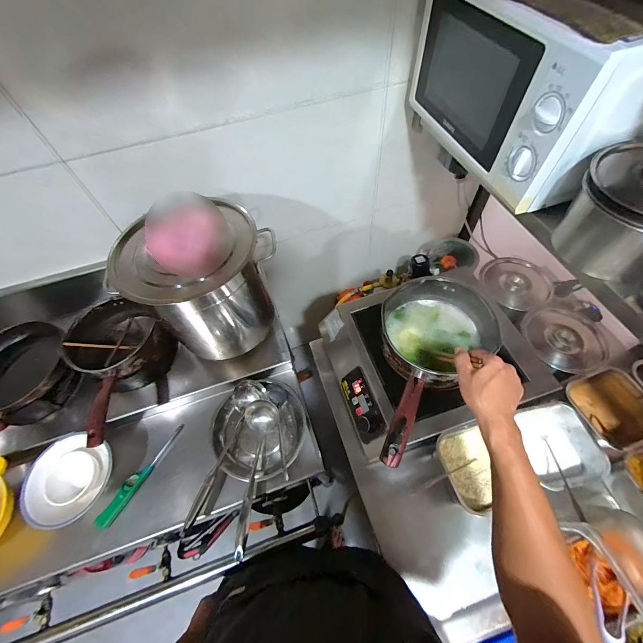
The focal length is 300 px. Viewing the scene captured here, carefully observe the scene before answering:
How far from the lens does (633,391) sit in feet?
2.128

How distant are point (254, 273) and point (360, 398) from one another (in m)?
0.373

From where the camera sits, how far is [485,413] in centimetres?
42.5

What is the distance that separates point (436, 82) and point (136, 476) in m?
1.163

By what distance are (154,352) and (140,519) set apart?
403 mm

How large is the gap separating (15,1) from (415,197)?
102.4 centimetres

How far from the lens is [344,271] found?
50.98 inches

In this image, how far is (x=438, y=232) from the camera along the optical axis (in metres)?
1.261

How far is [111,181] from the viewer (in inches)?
30.54

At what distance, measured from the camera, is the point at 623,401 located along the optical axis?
0.655m

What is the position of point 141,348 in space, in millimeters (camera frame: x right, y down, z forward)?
(-455, 68, 762)

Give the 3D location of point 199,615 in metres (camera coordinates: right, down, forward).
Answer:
(-0.236, 0.566, 0.580)

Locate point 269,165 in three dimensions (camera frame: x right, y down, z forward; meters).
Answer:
(-0.158, -0.472, 0.913)

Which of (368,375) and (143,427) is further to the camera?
(143,427)

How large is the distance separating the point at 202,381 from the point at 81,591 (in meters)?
0.801

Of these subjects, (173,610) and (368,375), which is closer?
(368,375)

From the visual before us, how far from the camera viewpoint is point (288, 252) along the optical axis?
1.053 m

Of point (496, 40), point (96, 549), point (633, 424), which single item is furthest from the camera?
point (96, 549)

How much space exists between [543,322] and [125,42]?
126.2 centimetres

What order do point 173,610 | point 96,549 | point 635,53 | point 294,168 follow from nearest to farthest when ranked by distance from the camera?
point 635,53 → point 96,549 → point 294,168 → point 173,610

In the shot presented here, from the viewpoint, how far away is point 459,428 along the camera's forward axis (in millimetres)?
623

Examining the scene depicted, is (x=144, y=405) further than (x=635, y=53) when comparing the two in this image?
Yes

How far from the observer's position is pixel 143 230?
2.257 ft
